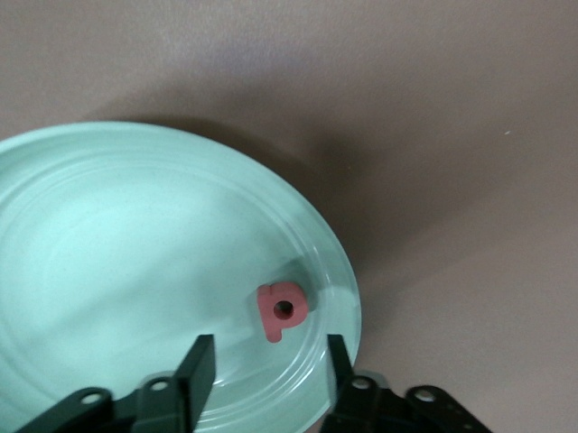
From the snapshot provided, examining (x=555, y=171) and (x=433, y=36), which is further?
(x=555, y=171)

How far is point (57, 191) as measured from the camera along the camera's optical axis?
0.494ft

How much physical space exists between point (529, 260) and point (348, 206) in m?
0.109

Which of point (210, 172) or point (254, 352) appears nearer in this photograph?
point (210, 172)

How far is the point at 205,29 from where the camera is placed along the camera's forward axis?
0.450 feet

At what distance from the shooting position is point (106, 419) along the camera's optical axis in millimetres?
104

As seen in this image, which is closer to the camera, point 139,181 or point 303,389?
point 139,181

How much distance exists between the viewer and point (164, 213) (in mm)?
160

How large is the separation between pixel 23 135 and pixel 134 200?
47mm

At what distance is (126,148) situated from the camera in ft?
0.449

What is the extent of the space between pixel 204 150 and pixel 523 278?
18.3 centimetres

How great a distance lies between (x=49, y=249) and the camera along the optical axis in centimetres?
16.3

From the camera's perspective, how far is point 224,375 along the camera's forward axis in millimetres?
196

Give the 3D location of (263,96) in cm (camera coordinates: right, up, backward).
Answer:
(-1.2, 5.2, -14.8)

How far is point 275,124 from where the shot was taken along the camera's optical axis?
0.153m

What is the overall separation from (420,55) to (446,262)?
0.105 metres

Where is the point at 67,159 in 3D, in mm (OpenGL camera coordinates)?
(-90, 25, -139)
